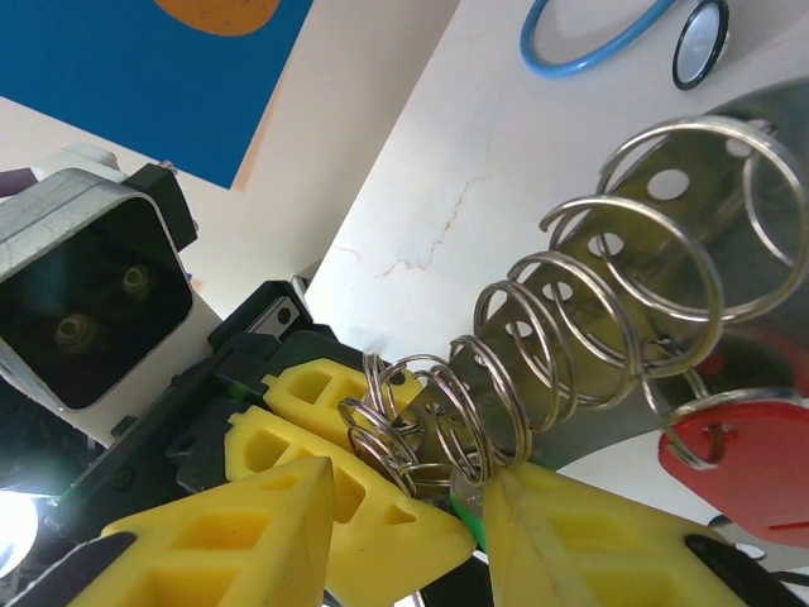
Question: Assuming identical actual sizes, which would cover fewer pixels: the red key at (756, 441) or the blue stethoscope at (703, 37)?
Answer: the blue stethoscope

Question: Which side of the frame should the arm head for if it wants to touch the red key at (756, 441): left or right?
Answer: right

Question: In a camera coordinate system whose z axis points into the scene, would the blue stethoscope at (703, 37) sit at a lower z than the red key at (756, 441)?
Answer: no

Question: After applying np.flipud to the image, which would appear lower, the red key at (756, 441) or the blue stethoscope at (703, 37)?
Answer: the blue stethoscope

